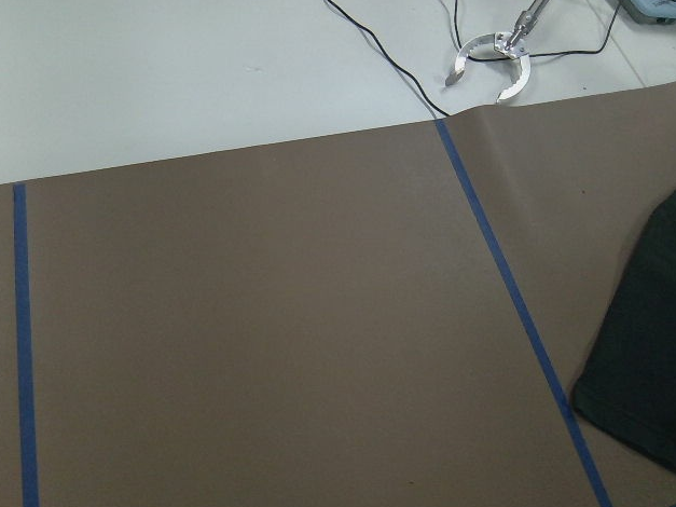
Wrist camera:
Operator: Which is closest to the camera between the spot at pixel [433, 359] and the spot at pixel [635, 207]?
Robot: The spot at pixel [433, 359]
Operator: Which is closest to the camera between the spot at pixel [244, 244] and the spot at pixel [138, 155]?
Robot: The spot at pixel [244, 244]
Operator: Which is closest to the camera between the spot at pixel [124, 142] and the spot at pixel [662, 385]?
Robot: The spot at pixel [662, 385]
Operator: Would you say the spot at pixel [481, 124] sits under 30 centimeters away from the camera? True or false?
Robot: False
